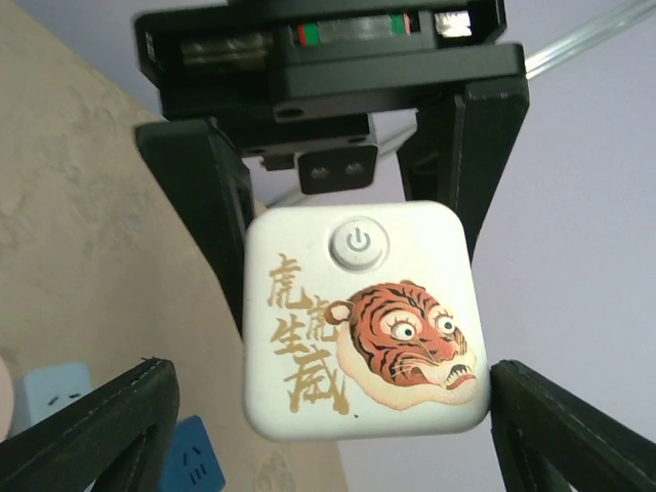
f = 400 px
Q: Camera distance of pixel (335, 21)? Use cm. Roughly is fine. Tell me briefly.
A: About 10 centimetres.
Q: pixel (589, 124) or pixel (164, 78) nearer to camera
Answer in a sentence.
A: Pixel (164, 78) is in front.
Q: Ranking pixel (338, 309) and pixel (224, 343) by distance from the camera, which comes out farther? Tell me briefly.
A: Farther: pixel (224, 343)
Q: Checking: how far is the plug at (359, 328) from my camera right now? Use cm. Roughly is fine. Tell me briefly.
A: 9 centimetres from the camera.
